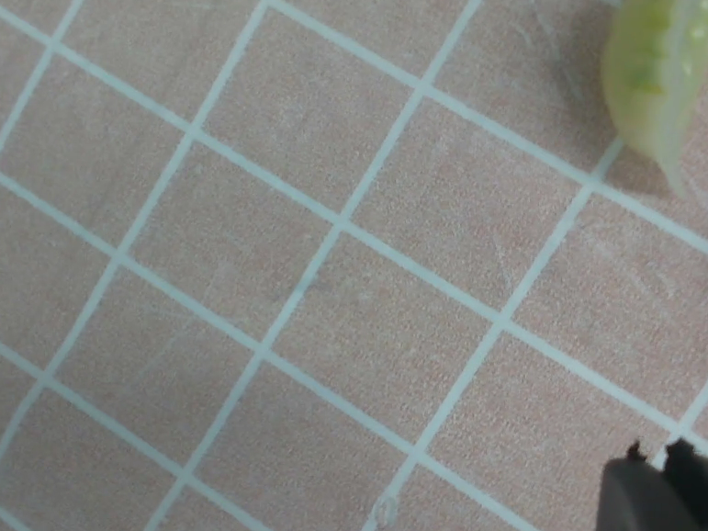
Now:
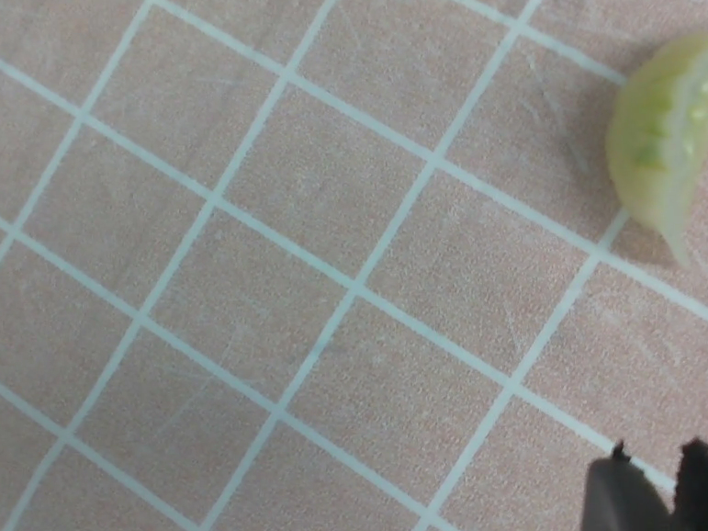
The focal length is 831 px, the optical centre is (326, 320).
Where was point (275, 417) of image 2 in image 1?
[259, 356]
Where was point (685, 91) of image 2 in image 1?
[684, 8]
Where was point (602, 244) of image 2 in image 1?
[596, 174]
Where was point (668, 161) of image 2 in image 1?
[665, 83]
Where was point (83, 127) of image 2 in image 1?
[54, 56]
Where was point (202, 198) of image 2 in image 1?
[180, 131]
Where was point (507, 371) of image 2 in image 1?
[496, 307]
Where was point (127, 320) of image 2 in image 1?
[105, 258]
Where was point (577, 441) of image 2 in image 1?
[567, 376]
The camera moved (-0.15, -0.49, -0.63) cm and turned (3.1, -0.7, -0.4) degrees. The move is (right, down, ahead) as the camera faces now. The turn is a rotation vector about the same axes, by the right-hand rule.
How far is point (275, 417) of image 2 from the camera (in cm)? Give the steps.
Match in image 1: (259, 356)
Lens distortion: small
With the camera's turn undone = (259, 356) rotated by (-3.1, 0.7, 0.4) degrees = (269, 401)
Shift in y = 401 - 417 = -16 px
Pixels from centre = 401 - 320 = 81 px
Depth = (focal length × move down - pixels from centre × move ahead) / shift = (831 × (-0.49) - 81 × (-0.63)) / (-16) = (-407.19 - (-51.03)) / (-16) = -356.16 / (-16) = 22.3 cm
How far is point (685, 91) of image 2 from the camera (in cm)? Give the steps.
Match in image 1: (684, 8)
Lens distortion: small
With the camera's turn undone = (684, 8) rotated by (-3.1, 0.7, 0.4) degrees = (691, 59)
Shift in y = 59 - 91 = -32 px
Pixels from centre = 59 - 320 = -261 px
Depth = (focal length × move down - pixels from centre × move ahead) / shift = (831 × (-0.49) - (-261) × (-0.63)) / (-32) = (-407.19 - 164.43) / (-32) = -571.62 / (-32) = 17.9 cm
